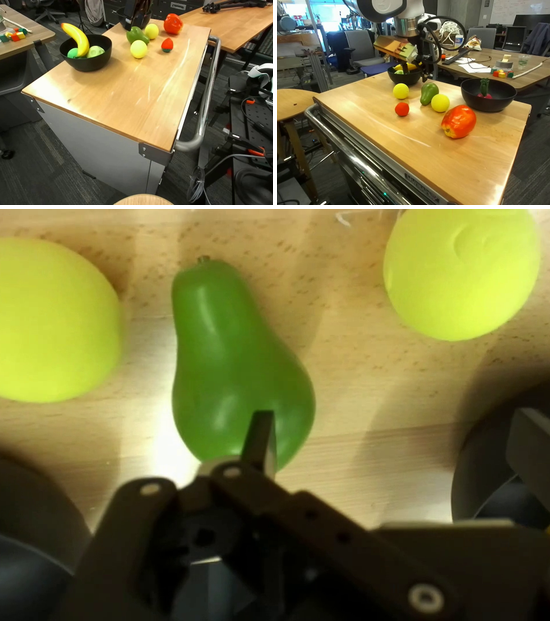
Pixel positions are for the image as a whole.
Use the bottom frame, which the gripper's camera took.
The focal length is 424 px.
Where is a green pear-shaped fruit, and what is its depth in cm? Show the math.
Position in the image: (226, 361)
Opposite edges: (176, 364), (300, 363)
Apparent size = √((300 − 176)² + (364 − 363)²) = 124 px
Physical size ≈ 5.0 cm
Depth = focal length × physical size ÷ apparent size = 424 × 5.0 ÷ 124 = 17.1 cm
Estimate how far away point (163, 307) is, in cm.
19.2
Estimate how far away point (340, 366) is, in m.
0.223
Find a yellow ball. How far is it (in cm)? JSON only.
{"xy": [36, 321], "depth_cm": 14.6}
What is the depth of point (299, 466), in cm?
26.3
